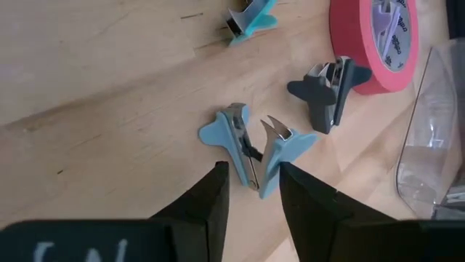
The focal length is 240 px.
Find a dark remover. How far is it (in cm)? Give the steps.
Position in the image: (324, 92)
Edge pixels: (309, 107), (368, 68)
Span in pixels = sqrt((368 - 309)^2 + (107 - 68)^2) = 71 px
True span: about 4.9 cm
Distance = focal length * true span / span in pixels = 240 * 4.9 / 71 = 16.6 cm
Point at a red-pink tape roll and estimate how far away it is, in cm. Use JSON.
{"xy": [378, 36], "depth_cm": 20.5}
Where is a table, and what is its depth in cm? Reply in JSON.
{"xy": [95, 109], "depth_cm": 10.0}
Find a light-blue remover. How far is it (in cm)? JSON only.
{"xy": [250, 145], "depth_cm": 13.2}
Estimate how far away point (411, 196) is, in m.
0.30
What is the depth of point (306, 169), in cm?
18.2
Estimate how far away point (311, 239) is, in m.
0.07
